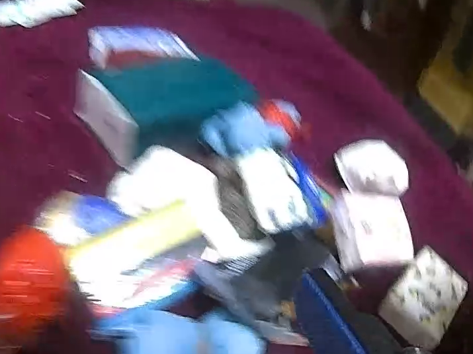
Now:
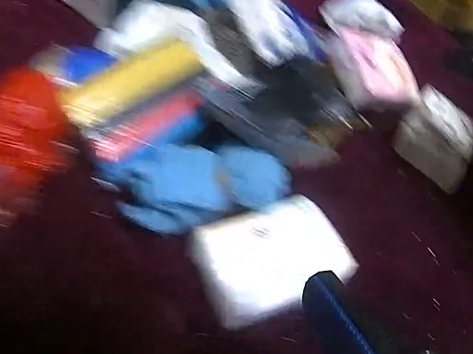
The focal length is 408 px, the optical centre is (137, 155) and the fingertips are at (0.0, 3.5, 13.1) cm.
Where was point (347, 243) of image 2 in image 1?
out of view
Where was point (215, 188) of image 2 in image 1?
out of view
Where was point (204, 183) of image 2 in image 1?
[184, 350]
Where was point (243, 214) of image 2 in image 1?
out of view
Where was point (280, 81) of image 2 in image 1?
[275, 249]
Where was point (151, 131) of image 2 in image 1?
[144, 296]
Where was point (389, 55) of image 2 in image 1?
[391, 216]
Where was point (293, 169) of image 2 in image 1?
[271, 342]
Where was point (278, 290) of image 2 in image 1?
out of view
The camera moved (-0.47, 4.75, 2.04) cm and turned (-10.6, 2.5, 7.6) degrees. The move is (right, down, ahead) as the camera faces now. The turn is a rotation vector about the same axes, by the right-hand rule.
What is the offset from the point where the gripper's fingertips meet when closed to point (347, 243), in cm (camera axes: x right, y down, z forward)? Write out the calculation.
Same point in image 1: out of view, so can't triangulate
Depth ≈ 19.7 cm
Right of the camera ≈ 11.4 cm
Down from the camera ≈ 4.8 cm
From the fingertips = (right, down, depth) - fingertips = (11.4, 4.8, 19.7) - (0.0, 3.5, 13.1) = (11.4, 1.3, 6.6) cm
Is that point where the fingertips would close? no
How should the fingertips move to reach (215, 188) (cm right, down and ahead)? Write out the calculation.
Same point in image 1: out of view, so can't triangulate
Depth ≈ 18.9 cm
Right of the camera = (x - centre x) × depth / focal length = (215 - 137) × 18.9 / 408 = 3.6 cm
Down from the camera = (y - centre y) × depth / focal length = (188 - 155) × 18.9 / 408 = 1.5 cm
From the fingertips = (right, down, depth) - fingertips = (3.6, 1.5, 18.9) - (0.0, 3.5, 13.1) = (3.6, -2.0, 5.8) cm
Is that point where the fingertips would close? no
